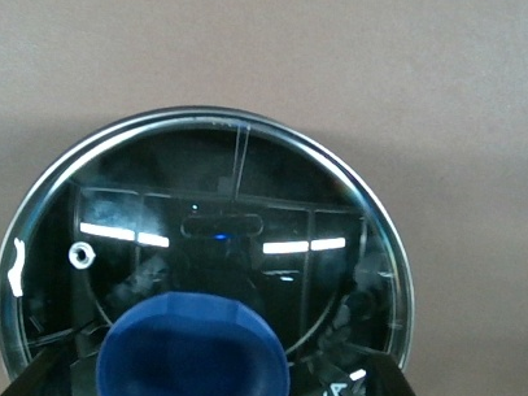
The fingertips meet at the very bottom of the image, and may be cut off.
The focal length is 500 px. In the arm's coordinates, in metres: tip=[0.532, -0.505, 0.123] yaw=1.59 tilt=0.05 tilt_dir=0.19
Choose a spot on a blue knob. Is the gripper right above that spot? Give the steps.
Blue knob: at (192, 374)
Going straight down, the gripper lands at: (218, 381)
Error right in the picture ≈ -0.008 m
Error up in the picture ≈ 0.004 m
Picture right, in the arm's axes = (cos(yaw), sin(yaw)) = (cos(1.59), sin(1.59)) = (-0.019, 1.000)
Picture up, in the arm's axes = (-sin(yaw), cos(yaw)) = (-1.000, -0.019)
Move = error right * picture right + error up * picture up = -0.008 * (-0.019, 1.000) + 0.004 * (-1.000, -0.019) = (-0.004, -0.008) m
New position = tip + move = (0.532, -0.505) + (-0.004, -0.008) = (0.528, -0.513) m
Length of the move = sqrt((-0.004)^2 + (-0.008)^2) = 0.009 m
Lined up (within 0.02 m)? 0.009 < 0.02, so yes
